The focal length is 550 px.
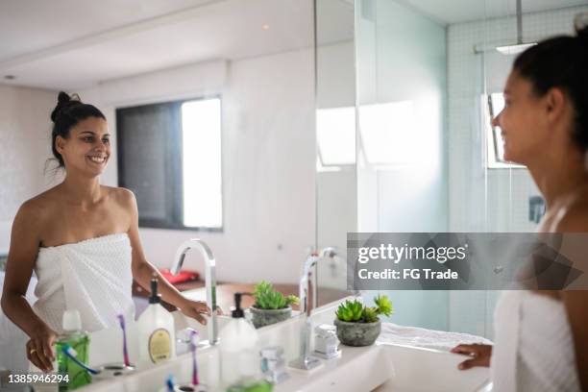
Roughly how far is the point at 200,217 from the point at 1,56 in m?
0.56

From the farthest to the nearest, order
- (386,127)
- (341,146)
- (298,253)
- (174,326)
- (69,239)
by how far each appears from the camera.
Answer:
(386,127)
(341,146)
(298,253)
(174,326)
(69,239)

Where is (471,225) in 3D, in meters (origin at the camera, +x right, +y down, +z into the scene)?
(1.01, 0.17, 3.15)

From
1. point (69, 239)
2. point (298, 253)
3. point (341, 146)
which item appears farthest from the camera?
point (341, 146)

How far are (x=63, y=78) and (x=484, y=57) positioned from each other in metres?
2.57

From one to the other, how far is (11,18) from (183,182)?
0.48 meters

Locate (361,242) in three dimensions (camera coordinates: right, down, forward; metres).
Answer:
(0.30, 0.21, 2.50)

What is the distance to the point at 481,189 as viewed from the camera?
305 centimetres

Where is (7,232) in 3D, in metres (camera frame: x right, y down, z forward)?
(-0.52, 0.07, 1.00)

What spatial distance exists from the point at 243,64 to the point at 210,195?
1.26ft

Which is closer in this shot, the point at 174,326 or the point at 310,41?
the point at 174,326

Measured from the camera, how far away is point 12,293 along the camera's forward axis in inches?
39.3

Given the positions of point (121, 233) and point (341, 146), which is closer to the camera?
point (121, 233)

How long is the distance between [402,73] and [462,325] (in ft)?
4.74

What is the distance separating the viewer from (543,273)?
3.61 feet

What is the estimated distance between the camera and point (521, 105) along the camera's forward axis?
1.04m

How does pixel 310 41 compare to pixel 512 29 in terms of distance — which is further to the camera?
pixel 512 29

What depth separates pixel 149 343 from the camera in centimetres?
120

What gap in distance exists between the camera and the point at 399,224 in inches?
117

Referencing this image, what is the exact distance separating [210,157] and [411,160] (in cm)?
183

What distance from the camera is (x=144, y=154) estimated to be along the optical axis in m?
1.21

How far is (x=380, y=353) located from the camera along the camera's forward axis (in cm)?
162

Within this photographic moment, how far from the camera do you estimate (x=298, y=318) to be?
5.56 feet
